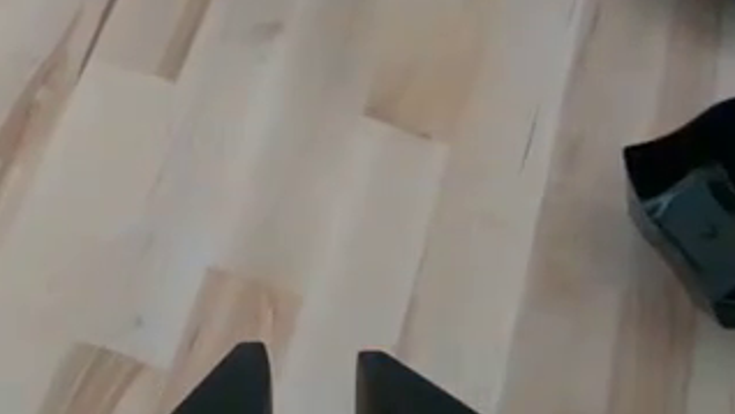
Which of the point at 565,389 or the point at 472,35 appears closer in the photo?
the point at 565,389

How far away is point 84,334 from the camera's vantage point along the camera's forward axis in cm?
29.5

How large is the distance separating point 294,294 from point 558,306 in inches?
4.51

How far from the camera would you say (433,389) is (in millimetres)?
91

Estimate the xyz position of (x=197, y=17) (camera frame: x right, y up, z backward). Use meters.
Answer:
(-0.083, 0.092, -0.360)

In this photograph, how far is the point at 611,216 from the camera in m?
0.360

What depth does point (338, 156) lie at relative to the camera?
0.346 meters

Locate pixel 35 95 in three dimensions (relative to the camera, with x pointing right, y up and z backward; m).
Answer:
(-0.153, 0.052, -0.330)

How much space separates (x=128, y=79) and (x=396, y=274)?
0.501ft

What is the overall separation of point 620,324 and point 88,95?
10.16 inches

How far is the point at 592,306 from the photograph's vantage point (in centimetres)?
34.1

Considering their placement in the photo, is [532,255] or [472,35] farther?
[472,35]

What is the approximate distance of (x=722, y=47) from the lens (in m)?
0.406

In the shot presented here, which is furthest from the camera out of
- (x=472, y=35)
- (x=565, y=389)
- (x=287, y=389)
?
(x=472, y=35)

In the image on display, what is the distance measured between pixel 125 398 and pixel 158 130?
122 millimetres

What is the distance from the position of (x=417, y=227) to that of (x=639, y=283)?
10.1 centimetres

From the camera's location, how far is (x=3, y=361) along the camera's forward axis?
28.4cm

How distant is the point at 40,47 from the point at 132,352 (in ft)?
0.506

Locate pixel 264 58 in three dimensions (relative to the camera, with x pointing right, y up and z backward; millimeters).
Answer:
(-50, 70, -358)

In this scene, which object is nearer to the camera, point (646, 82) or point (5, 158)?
point (5, 158)

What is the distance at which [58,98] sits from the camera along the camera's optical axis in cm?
33.2

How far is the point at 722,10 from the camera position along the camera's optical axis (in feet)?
1.359

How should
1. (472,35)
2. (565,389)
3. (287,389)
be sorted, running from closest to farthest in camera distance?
1. (287,389)
2. (565,389)
3. (472,35)
